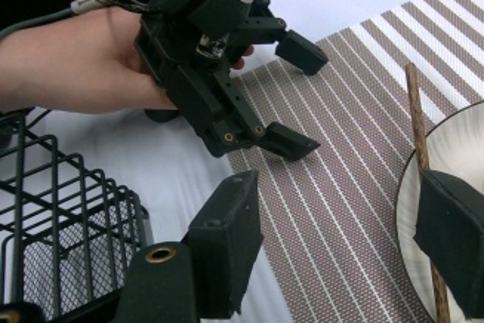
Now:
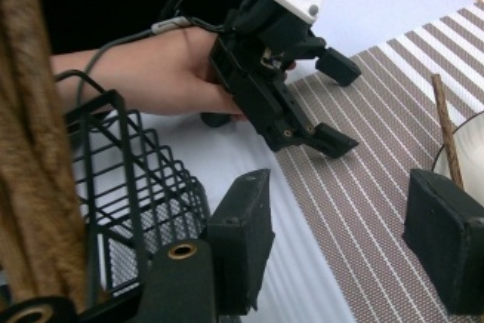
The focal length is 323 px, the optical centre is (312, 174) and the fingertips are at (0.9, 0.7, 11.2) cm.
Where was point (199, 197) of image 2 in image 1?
[133, 207]
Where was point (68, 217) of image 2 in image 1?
out of view
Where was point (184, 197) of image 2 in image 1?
[121, 206]
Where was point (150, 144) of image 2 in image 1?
[58, 152]
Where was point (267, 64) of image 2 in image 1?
[204, 52]
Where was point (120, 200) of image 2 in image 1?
[39, 213]
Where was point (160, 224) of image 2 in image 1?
[90, 239]
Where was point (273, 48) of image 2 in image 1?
[207, 32]
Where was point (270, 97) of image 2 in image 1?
[206, 93]
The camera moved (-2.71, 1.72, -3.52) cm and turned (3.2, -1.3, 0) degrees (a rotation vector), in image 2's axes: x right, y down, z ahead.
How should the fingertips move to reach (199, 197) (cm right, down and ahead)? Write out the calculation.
Same point in image 1: (133, 207)
Lens distortion: small
Corrected for the turn = (133, 207) rotated by (-3.2, 1.3, 0) degrees = (141, 225)
Disparity in x = 141 − 199 = -58 px
Pixels from centre = 141 − 312 = -171 px
Depth = (focal length × move right − pixels from centre × move ahead) / disparity = (323 × (-2.71) − (-171) × (-3.52)) / (-58) = (-875.33 − 601.92) / (-58) = -1477.25 / (-58) = 25.5 cm
Right of the camera = (x − centre x) × depth / focal length = (199 − 312) × 25.5 / 323 = -8.9 cm
Down from the camera = (y − centre y) × depth / focal length = (197 − 174) × 25.5 / 323 = 1.8 cm
From the fingertips = (right, down, depth) − fingertips = (-8.9, 1.8, 25.5) − (0.9, 0.7, 11.2) = (-9.8, 1.1, 14.3) cm
Is that point where the fingertips would close? no
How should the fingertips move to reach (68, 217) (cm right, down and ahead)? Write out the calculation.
Same point in image 1: out of view, so can't triangulate
Estimated depth ≈ 8.7 cm
Right of the camera = (x − centre x) × depth / focal length = (68 − 312) × 8.7 / 323 = -6.6 cm
Down from the camera = (y − centre y) × depth / focal length = (217 − 174) × 8.7 / 323 = 1.2 cm
From the fingertips = (right, down, depth) − fingertips = (-6.6, 1.2, 8.7) − (0.9, 0.7, 11.2) = (-7.5, 0.5, -2.5) cm
Is that point where the fingertips would close? no
